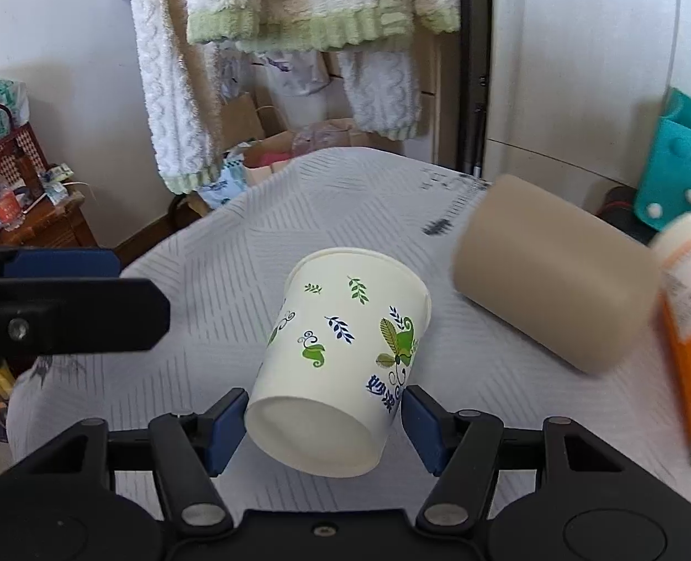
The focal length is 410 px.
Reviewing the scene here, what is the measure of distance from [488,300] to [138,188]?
1.354 m

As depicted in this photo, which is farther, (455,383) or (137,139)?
(137,139)

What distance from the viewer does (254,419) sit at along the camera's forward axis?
12.0 centimetres

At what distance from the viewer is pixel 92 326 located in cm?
8.1

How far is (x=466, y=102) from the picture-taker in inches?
22.87

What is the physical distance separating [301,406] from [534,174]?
2.757 ft

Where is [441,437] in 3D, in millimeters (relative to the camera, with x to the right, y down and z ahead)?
(24, 38, 94)

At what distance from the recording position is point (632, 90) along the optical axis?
0.554 m

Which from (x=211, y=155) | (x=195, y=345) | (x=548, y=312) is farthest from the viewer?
(x=211, y=155)

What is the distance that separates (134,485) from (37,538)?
15.7 centimetres

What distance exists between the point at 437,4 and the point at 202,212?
3.321ft

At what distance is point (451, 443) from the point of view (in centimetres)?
9.2

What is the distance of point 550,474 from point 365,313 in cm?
8.6

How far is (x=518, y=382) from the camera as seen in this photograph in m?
0.199

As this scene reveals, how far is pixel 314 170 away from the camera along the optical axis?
1.159 feet

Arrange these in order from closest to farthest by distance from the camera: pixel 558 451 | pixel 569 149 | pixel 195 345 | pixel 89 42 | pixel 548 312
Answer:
pixel 558 451 < pixel 548 312 < pixel 195 345 < pixel 569 149 < pixel 89 42

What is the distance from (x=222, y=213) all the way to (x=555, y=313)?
9.07 inches

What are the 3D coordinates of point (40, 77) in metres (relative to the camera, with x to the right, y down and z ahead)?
(-0.850, -0.598, 0.818)

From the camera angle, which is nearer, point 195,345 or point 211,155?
point 195,345

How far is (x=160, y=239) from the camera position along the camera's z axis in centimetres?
139.1

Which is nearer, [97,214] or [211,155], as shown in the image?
[211,155]

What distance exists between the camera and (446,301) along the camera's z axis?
24.2cm

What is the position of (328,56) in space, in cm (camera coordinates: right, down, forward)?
(-4.0, -65.1, 106.7)
